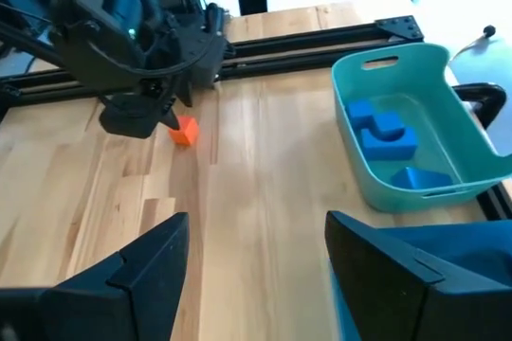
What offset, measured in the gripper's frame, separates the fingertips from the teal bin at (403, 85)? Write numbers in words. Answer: Twenty-three centimetres to the right, two centimetres up and thirty-four centimetres forward.
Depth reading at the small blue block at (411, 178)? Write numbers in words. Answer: Thirty-five centimetres.
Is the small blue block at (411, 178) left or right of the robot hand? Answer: Right.
